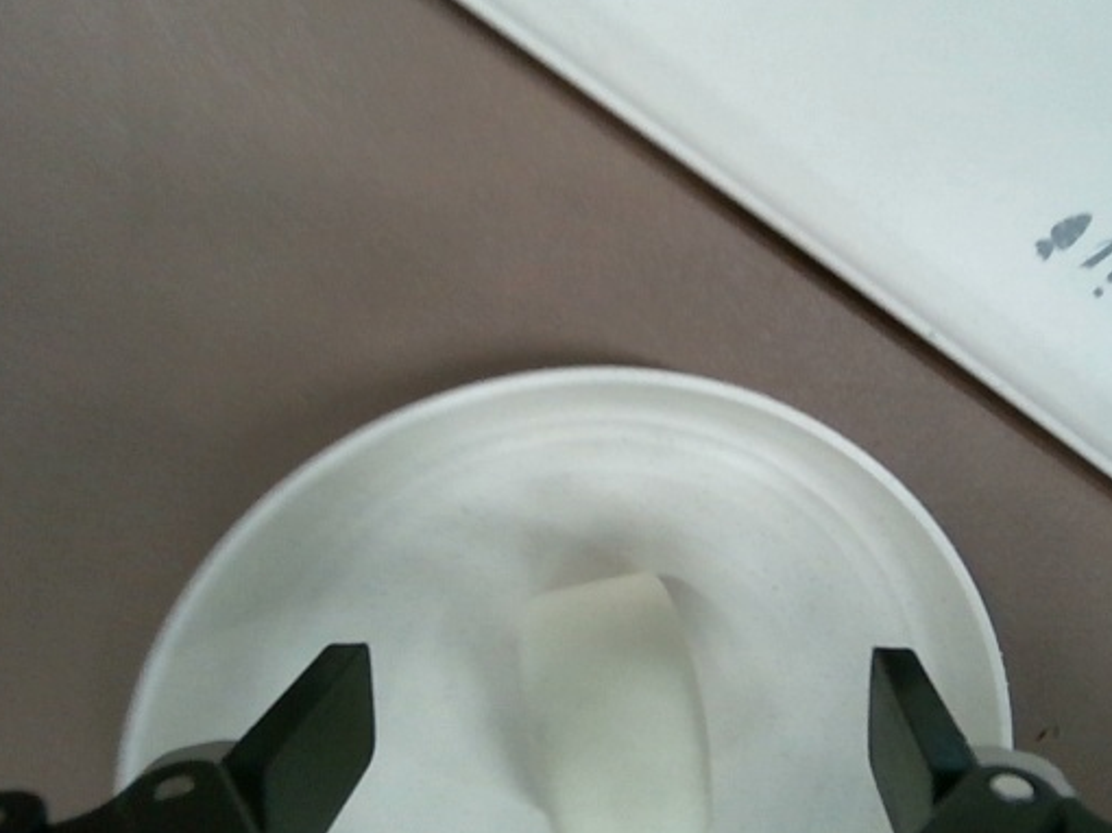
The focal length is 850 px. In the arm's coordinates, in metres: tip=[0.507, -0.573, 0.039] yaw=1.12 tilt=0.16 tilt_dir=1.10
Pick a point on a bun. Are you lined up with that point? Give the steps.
Bun: at (613, 749)
Where the gripper would land: (616, 677)
Gap right in the picture ≈ -0.002 m
Gap up in the picture ≈ -0.013 m
Picture right, in the arm's axes = (cos(yaw), sin(yaw)) = (cos(1.12), sin(1.12)) = (0.436, 0.900)
Picture up, in the arm's axes = (-sin(yaw), cos(yaw)) = (-0.900, 0.436)
Move = gap right × picture right + gap up × picture up = -0.002 × (0.436, 0.900) + (-0.013) × (-0.900, 0.436) = (0.011, -0.007) m
New position = tip + move = (0.507, -0.573) + (0.011, -0.007) = (0.518, -0.580) m
Distance to move = √(0.011² + (-0.007)²) = 0.013 m
Lined up (within 0.02 m)? 0.013 < 0.02, so yes
